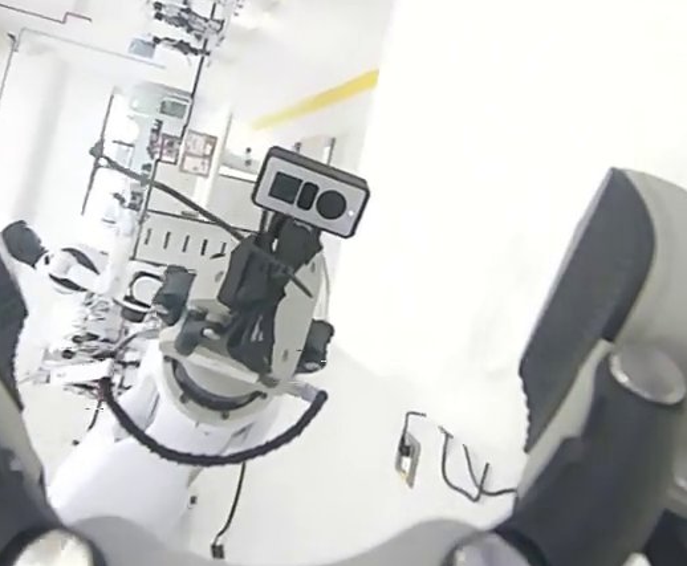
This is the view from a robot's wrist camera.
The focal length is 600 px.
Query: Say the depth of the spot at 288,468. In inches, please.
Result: 114.0 in, roughly.
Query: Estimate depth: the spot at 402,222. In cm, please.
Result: Roughly 60.5 cm.
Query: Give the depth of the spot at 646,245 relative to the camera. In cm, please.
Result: Depth: 8.8 cm.
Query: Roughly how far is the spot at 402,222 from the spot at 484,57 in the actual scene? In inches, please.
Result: Close to 7.1 in.
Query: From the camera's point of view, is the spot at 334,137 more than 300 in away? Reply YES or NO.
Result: NO.
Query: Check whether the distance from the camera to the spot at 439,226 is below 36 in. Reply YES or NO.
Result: YES.
